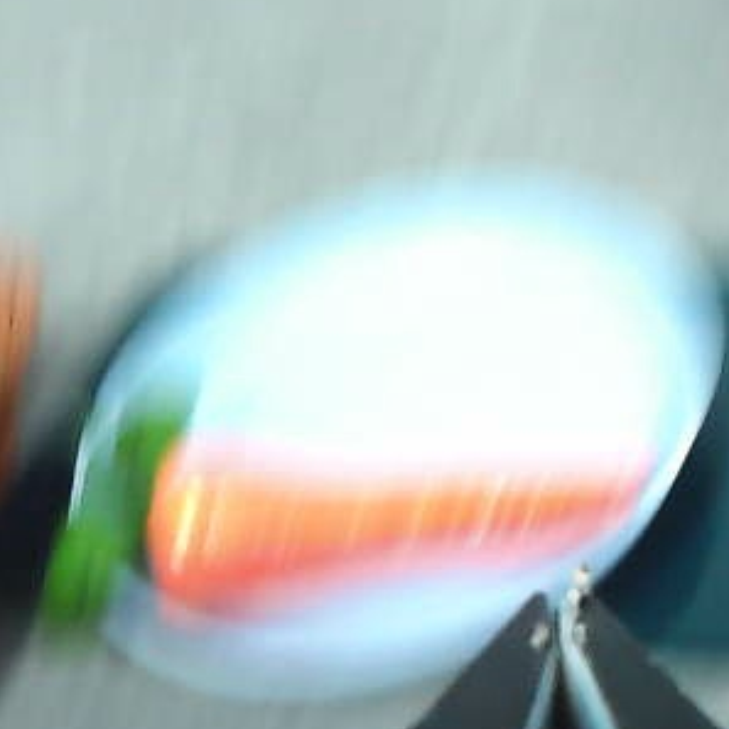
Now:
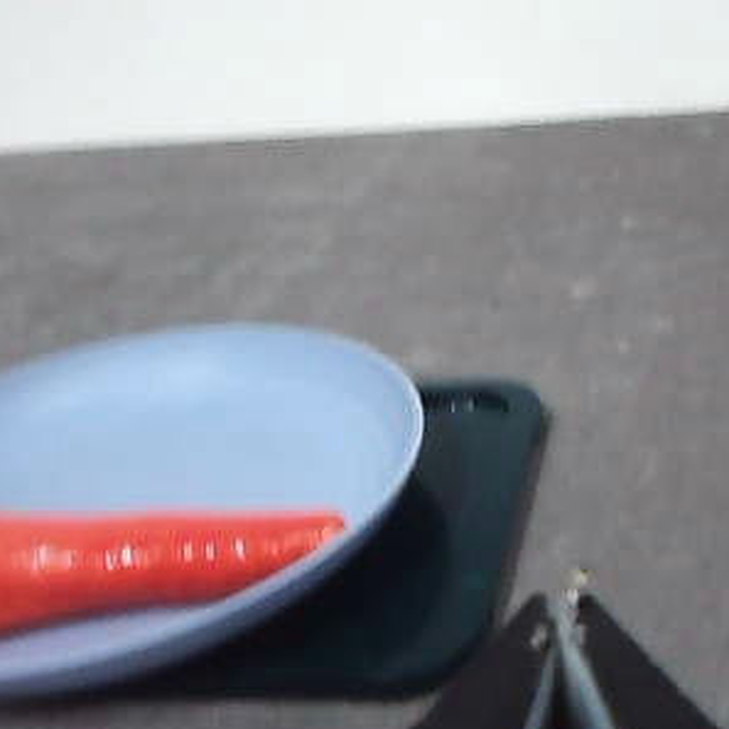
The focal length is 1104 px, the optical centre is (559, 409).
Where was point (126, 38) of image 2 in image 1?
out of view
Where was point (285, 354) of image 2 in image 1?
[532, 239]
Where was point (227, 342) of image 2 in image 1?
[466, 222]
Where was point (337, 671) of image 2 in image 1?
[647, 631]
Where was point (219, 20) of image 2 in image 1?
out of view
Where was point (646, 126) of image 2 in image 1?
out of view
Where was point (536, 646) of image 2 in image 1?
on the gripper
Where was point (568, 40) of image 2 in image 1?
out of view
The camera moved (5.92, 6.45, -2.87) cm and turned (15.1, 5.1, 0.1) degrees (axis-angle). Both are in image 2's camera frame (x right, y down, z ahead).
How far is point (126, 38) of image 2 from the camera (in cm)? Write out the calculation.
Same point in image 1: out of view, so can't triangulate
Estimated depth ≈ 75.8 cm
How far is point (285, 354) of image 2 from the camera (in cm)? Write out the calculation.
Same point in image 1: (532, 239)
Lens distortion: small
Without the rotation = (532, 239) rotated by (-15.1, -5.1, -0.1) degrees = (433, 532)
Disparity in y = 532 − 354 = 178 px
Pixels from centre = 532 − 409 = 123 px
Depth = (focal length × move down − pixels from centre × move ahead) ÷ disparity = (1104 × 6.45 − 123 × (-2.87)) ÷ 178 = (7120.8 − (-353.01)) ÷ 178 = 7473.81 ÷ 178 = 42.0 cm
